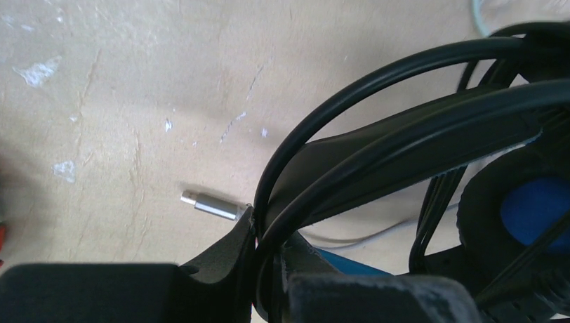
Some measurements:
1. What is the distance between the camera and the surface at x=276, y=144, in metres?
0.239 metres
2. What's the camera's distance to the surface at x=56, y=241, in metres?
0.246 metres
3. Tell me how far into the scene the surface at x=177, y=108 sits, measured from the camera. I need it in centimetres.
22.0 centimetres
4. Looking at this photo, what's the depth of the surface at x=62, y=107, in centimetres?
21.0 centimetres
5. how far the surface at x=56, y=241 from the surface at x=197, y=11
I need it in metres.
0.214 metres
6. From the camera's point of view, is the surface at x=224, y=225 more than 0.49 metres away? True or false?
false
